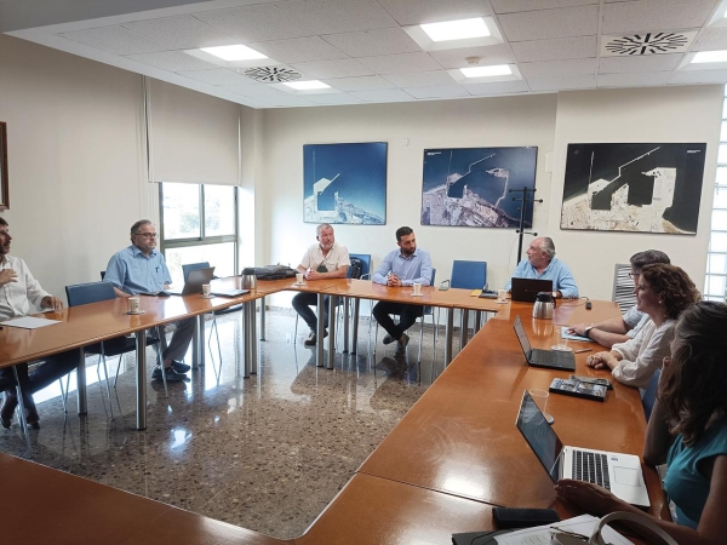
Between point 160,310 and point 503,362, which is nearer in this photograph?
point 503,362

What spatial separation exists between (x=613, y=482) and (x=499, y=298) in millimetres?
2814

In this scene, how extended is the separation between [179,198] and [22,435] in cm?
347

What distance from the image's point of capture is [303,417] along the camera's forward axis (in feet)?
11.6

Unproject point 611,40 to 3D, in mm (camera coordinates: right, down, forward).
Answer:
(1723, -1613, 3514)

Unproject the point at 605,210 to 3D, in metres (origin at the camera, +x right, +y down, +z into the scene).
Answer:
(2.44, -0.63, 5.11)

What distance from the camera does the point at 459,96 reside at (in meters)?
5.39

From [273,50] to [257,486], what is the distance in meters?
3.11

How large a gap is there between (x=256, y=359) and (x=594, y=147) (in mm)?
3886

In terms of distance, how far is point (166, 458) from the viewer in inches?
116

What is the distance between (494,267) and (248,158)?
11.6 ft

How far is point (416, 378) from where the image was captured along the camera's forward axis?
4.43 m

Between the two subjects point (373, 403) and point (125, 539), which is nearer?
point (125, 539)

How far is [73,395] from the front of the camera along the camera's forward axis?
388 cm

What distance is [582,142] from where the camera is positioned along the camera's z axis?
510cm

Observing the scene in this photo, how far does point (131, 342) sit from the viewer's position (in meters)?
3.78

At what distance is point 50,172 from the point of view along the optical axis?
444cm

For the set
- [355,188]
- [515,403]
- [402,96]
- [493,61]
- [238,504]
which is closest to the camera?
[515,403]

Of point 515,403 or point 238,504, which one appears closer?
point 515,403

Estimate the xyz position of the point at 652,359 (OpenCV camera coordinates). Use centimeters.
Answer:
(120, 36, 209)

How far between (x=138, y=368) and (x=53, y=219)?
209 centimetres

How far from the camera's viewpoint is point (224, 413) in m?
3.58

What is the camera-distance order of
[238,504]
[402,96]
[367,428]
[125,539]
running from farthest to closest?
[402,96] → [367,428] → [238,504] → [125,539]
